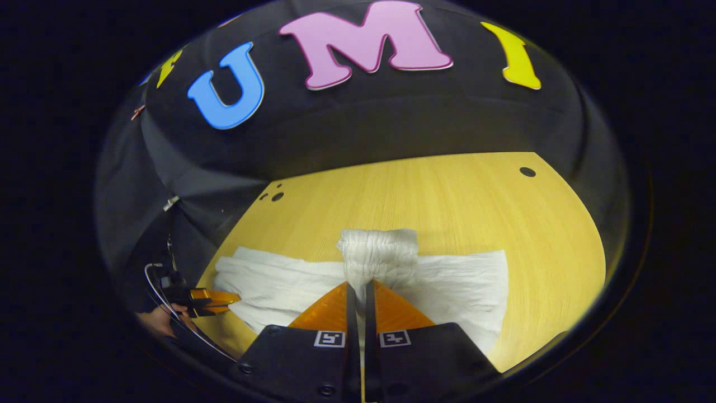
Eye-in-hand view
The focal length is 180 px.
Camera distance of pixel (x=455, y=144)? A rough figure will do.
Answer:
~50 centimetres
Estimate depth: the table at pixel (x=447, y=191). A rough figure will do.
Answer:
~41 centimetres
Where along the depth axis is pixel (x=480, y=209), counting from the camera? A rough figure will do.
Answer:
~33 centimetres
